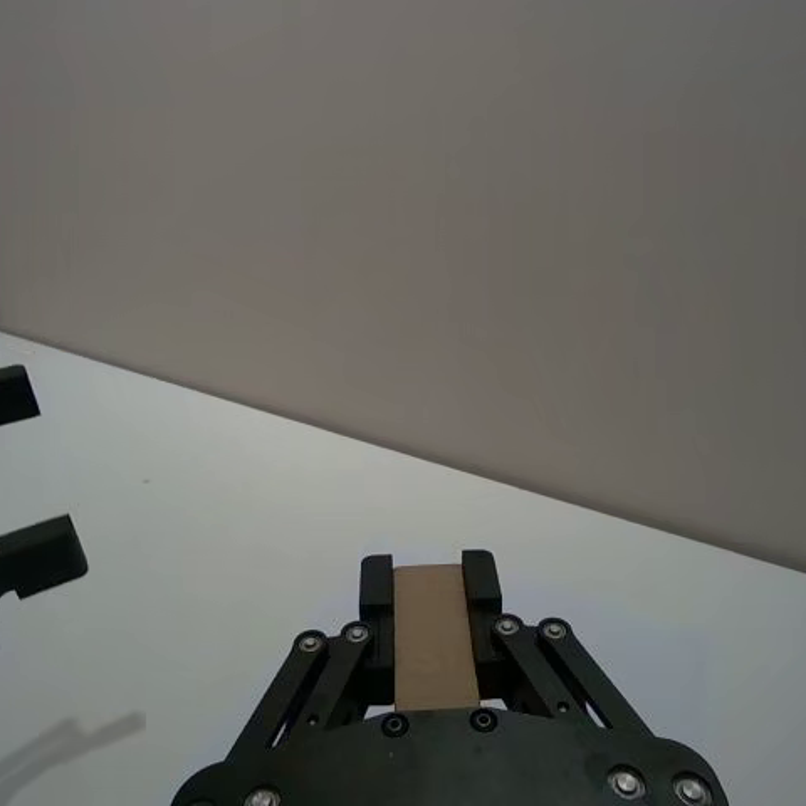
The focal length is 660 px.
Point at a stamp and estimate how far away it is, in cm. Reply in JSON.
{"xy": [434, 630], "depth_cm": 15.4}
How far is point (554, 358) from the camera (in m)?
0.466
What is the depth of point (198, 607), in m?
0.395
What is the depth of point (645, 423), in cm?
45.3
